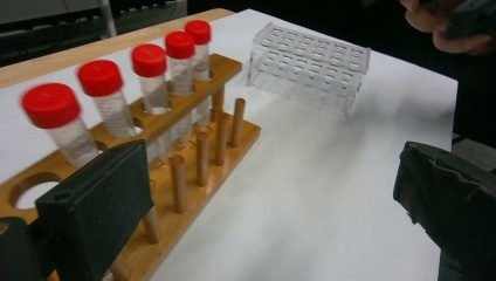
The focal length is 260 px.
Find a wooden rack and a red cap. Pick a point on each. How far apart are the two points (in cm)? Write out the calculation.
Wooden rack: pixel (143, 254), depth ≈ 17.7 cm
Red cap: pixel (50, 104), depth ≈ 10.8 cm
Offset in the image plane ≈ 9.6 cm
Depth offset = 17.7 - 10.8 = 6.9 cm
Straight-line distance = sqrt(offset in the image plane^2 + depth offset^2) = sqrt(9.6^2 + 6.9^2) = 11.8 cm
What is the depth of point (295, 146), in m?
0.303
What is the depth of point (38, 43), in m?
1.612
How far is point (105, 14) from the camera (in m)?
1.562
